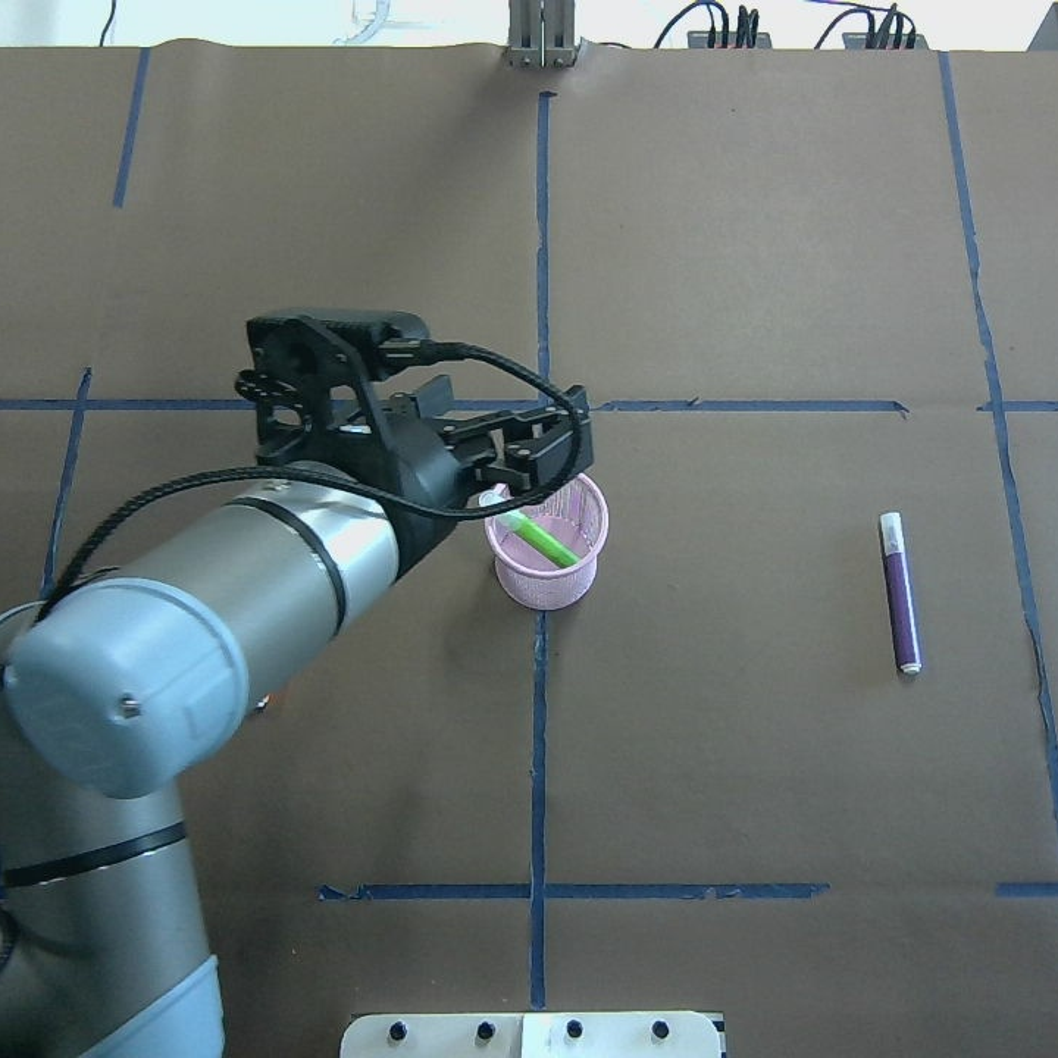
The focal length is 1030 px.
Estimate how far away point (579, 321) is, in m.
0.932
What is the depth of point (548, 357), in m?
0.917
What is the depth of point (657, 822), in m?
0.774
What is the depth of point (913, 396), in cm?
90.5
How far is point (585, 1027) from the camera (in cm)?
71.1
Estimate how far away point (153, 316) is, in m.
0.926
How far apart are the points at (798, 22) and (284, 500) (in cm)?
103.4
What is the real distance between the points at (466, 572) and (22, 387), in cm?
42.7
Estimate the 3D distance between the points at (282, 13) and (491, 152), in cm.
40.8
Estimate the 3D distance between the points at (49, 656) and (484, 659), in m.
0.485
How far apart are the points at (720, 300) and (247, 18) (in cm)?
68.8
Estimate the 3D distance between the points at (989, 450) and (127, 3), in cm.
107.6
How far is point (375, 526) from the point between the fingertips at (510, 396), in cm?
18.5
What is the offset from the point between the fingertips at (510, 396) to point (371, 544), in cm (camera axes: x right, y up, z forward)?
-5.2, -8.6, -16.3
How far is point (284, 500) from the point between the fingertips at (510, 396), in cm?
20.9
